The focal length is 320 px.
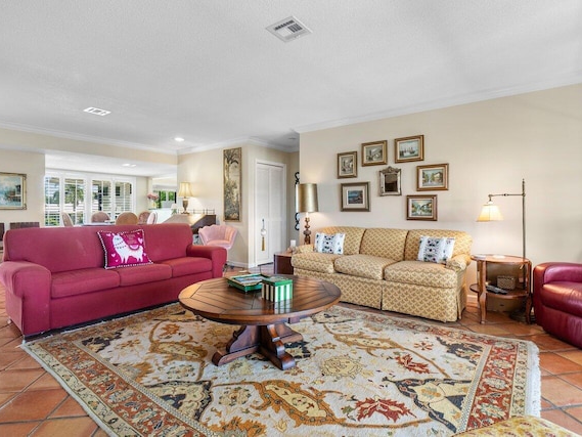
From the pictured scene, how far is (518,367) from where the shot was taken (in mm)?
2199

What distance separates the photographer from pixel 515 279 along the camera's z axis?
141 inches

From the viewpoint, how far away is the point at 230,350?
2361mm

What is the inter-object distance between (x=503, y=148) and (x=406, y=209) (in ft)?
4.32

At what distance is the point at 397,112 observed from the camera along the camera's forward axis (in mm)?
4391

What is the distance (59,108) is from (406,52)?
447 centimetres

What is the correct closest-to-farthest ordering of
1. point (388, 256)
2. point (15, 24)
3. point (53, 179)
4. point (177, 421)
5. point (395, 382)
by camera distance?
point (177, 421)
point (395, 382)
point (15, 24)
point (388, 256)
point (53, 179)

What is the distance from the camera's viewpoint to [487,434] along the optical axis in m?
1.00

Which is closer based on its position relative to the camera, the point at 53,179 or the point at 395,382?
the point at 395,382

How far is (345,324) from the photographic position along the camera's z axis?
308 cm

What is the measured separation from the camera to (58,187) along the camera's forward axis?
8.74 m

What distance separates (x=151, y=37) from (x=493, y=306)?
14.1 feet

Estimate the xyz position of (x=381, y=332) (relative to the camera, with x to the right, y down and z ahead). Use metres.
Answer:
(0.82, 1.03, 2.90)

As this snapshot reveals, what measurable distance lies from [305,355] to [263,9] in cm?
249

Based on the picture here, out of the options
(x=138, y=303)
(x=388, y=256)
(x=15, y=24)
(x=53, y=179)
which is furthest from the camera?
(x=53, y=179)

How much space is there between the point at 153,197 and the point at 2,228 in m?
4.79

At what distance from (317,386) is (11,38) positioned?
349cm

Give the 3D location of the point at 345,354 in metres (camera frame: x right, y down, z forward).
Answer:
(0.41, 1.03, 2.43)

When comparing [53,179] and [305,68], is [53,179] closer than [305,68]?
No

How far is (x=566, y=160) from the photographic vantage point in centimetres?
331

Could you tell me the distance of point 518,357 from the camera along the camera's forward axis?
7.74ft

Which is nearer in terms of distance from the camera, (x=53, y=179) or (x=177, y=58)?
(x=177, y=58)

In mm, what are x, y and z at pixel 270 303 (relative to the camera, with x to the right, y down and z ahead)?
(-142, 598, 2276)
